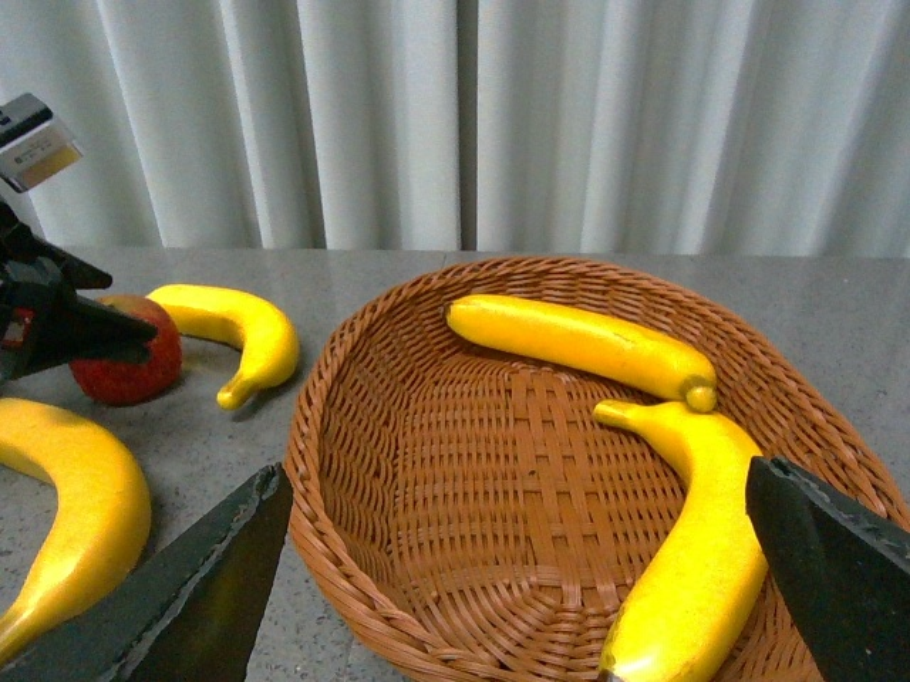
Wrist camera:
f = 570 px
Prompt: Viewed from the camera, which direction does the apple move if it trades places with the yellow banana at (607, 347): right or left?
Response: right

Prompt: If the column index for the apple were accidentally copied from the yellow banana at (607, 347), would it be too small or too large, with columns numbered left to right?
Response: too large

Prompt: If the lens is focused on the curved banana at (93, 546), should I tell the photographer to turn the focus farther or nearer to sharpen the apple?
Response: farther

